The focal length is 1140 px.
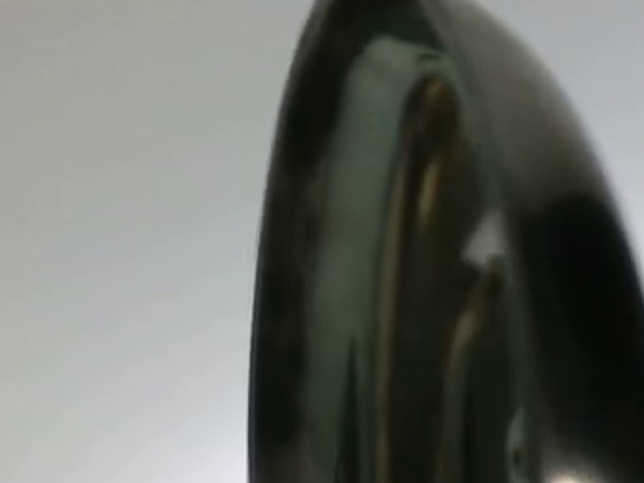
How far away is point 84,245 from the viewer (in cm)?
80.9

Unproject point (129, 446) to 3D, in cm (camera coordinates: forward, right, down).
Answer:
(111.0, -18.8, 20.0)

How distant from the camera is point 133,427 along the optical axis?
1.078m

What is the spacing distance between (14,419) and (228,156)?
0.356 m

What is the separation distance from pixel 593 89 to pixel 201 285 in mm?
331

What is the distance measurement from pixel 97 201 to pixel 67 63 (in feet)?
0.434

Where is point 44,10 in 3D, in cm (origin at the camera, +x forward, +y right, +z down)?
(62.8, -14.7, -12.2)

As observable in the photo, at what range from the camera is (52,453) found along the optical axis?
106.2 centimetres

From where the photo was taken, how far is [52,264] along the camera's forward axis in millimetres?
816

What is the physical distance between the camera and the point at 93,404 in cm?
101.5

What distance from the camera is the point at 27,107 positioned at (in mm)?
681

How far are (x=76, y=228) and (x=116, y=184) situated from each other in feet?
0.164

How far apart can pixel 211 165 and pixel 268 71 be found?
9.1cm

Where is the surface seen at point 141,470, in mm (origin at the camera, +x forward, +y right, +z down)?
(1165, -186, 235)

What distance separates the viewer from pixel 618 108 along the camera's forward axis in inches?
33.33

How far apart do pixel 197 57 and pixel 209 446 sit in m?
0.576

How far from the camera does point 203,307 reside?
3.061 ft

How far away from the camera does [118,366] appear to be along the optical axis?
0.971 meters
